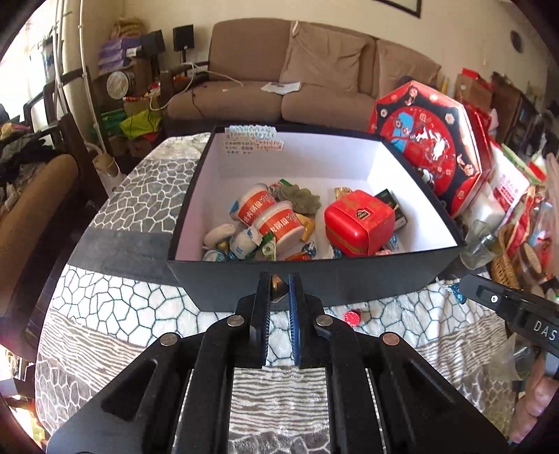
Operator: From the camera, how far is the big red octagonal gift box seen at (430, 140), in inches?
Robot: 11.0 inches
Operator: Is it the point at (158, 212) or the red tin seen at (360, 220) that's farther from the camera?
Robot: the point at (158, 212)
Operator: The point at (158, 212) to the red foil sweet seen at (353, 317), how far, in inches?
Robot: 14.4 inches
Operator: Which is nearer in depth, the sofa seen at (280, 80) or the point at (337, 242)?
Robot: the point at (337, 242)
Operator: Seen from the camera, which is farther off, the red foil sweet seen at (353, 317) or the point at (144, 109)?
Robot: the point at (144, 109)
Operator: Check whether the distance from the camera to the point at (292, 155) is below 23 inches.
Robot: yes
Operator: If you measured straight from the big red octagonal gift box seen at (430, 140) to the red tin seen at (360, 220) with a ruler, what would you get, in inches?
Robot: 8.3 inches
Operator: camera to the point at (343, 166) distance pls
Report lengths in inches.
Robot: 16.9 inches
